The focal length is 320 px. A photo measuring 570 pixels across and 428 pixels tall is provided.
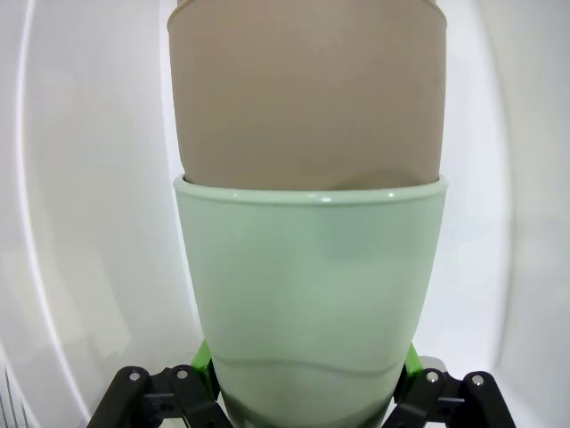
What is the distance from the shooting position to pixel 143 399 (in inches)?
3.16

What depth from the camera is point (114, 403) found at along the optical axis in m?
0.072

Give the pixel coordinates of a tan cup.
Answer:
[307, 88]

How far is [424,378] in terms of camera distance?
0.088 meters

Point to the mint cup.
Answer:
[313, 285]

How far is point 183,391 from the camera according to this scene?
8.3 cm

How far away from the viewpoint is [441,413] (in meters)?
0.082

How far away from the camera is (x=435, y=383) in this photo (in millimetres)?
85

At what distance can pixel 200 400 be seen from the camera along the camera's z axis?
80 millimetres
